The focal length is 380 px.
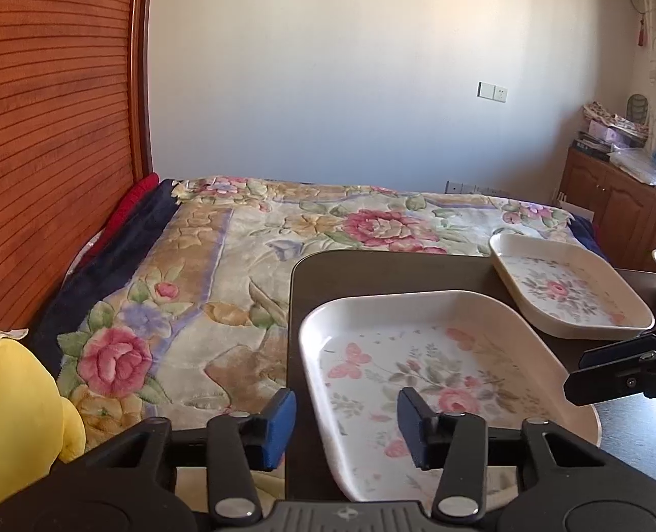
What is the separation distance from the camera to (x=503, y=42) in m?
1.616

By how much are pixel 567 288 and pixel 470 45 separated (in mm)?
1872

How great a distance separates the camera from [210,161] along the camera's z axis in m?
1.918

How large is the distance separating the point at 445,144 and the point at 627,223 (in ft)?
3.460

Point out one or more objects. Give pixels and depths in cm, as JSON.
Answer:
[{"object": "dark brown table", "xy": [387, 273], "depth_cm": 30.7}, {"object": "flowered blanket", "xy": [255, 262], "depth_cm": 79.6}]

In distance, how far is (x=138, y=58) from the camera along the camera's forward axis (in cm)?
81.3

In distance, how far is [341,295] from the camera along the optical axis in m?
0.275

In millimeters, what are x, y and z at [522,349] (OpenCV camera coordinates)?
(112, 46, 194)

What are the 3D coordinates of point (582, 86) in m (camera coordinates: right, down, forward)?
(1.470, -1.127, 1.686)

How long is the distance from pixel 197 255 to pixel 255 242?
150 millimetres

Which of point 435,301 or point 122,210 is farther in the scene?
point 122,210

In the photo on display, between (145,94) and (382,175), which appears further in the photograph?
(382,175)

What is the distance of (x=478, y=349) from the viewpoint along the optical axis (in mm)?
203

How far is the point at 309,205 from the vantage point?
3.782 ft

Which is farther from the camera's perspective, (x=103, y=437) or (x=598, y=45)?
(x=598, y=45)

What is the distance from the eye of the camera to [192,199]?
1050 millimetres

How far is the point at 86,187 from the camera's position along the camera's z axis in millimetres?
697

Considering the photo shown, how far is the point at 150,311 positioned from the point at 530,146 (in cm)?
212.6
